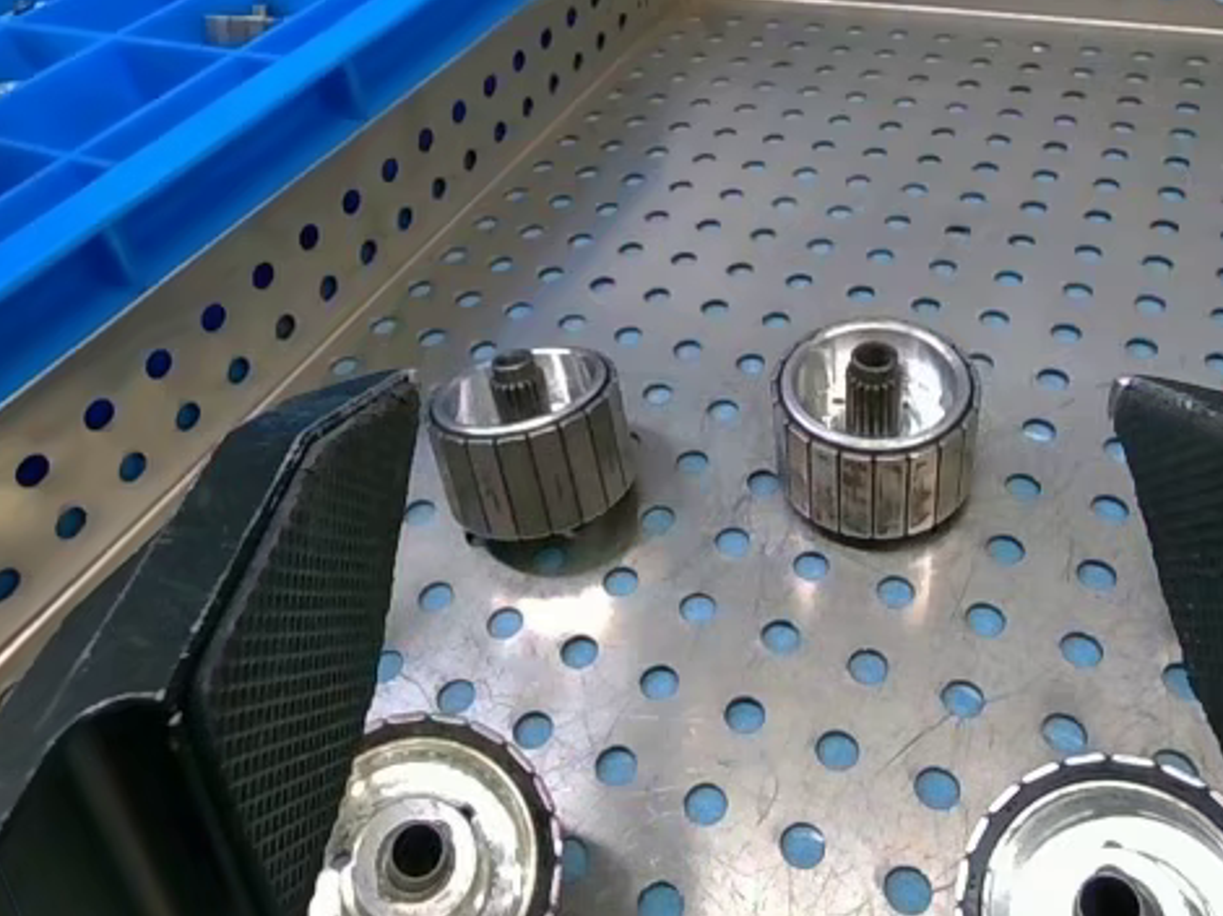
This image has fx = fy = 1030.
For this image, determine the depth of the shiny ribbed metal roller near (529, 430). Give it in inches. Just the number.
7.0

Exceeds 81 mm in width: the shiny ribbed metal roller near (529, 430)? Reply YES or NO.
NO

